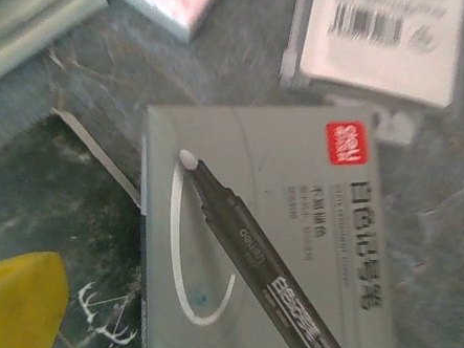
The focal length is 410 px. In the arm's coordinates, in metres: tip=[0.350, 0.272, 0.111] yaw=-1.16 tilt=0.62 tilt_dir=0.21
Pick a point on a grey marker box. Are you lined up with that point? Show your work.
Grey marker box: pixel (267, 230)
Going straight down, the gripper lands at: (254, 246)
Offset right in the picture ≈ 0.005 m
Offset up in the picture ≈ 0.004 m
Picture right, in the arm's axes = (cos(yaw), sin(yaw)) = (cos(-1.16), sin(-1.16)) = (0.399, -0.917)
Picture up, in the arm's axes = (-sin(yaw), cos(yaw)) = (0.917, 0.399)
Move = offset right * picture right + offset up * picture up = 0.005 * (0.399, -0.917) + 0.004 * (0.917, 0.399) = (0.006, -0.003) m
Target = tip + move = (0.350, 0.272) + (0.006, -0.003) = (0.356, 0.269) m
Length of the move = sqrt(0.006^2 + (-0.003)^2) = 0.007 m
Lined up (within 0.02 m)? 0.007 < 0.02, so yes
